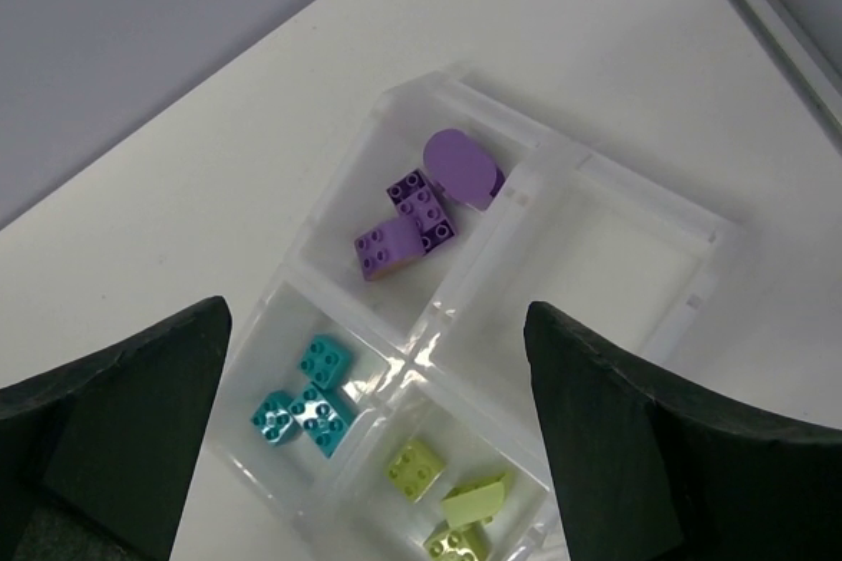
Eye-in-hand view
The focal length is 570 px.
Operator: Is advancing the gripper 0.02 m too little to take its fingertips up to the lime green lego at (x=413, y=469)?
[1] Yes
[2] No
Robot: 1
Operator: is the purple brick at (x=390, y=246) down or up from the lime green lego at (x=413, y=469) in the frame
[1] up
[2] down
Robot: 1
Operator: Lateral alignment with the lime green brick at (x=458, y=551): which direction should the gripper move?
[1] left
[2] right
Robot: 2
Operator: State whether the gripper appears to the left or right of the lime green lego at (x=413, y=469) in the photo.
[1] right
[2] left
Robot: 2
Operator: As the frame is displayed, does the purple brick at (x=390, y=246) sit down or up from the lime green brick at (x=458, y=551)?
[1] down
[2] up
Robot: 2
